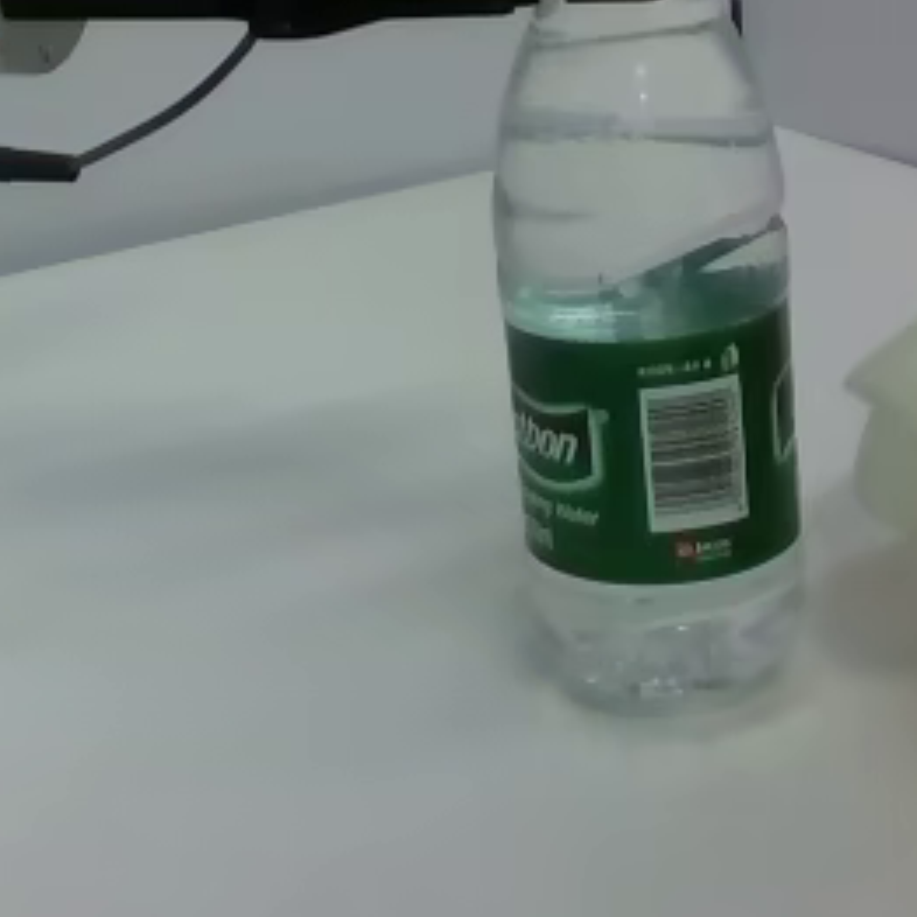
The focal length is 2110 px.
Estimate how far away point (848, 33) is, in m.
0.86
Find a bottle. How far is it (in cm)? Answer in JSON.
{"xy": [635, 204], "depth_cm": 42.0}
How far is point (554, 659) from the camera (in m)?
0.50
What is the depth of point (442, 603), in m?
0.53
